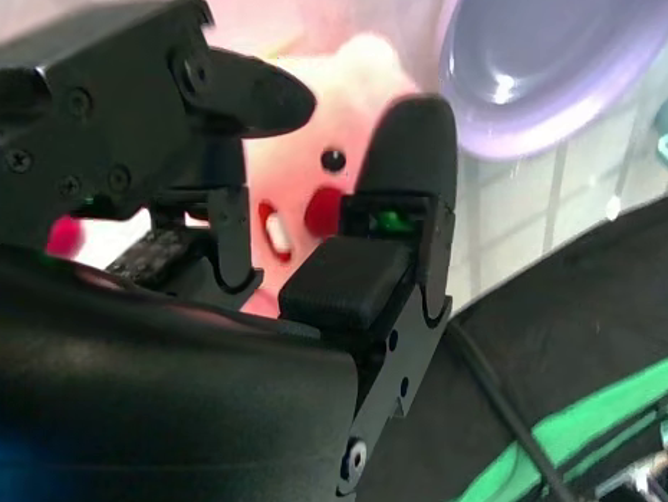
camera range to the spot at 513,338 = 847 millimetres.
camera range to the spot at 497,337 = 849 millimetres.
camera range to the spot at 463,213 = 443 millimetres.
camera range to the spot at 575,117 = 377 millimetres.
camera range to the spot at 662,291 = 877 millimetres.
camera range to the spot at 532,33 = 333 millimetres.
